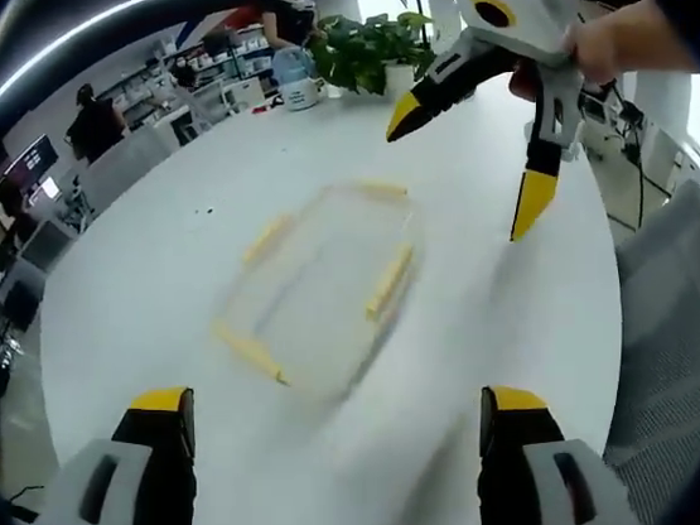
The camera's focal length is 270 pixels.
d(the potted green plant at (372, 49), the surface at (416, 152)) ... 34.6 centimetres
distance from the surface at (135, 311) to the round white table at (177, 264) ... 9.5 centimetres
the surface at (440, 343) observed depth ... 20.4 centimetres
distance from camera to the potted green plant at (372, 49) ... 49.9 centimetres
